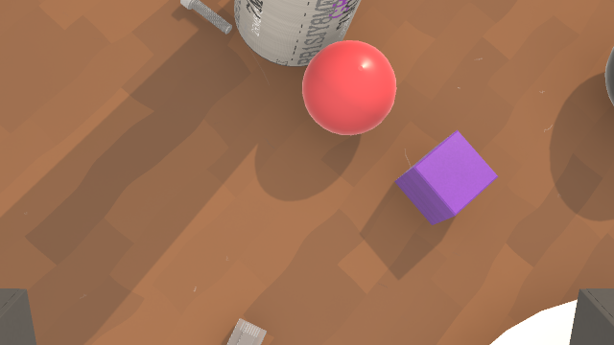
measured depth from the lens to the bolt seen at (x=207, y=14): 248 mm
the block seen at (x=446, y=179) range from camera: 224 mm
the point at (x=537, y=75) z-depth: 274 mm
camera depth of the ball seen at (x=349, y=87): 214 mm
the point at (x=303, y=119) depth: 248 mm
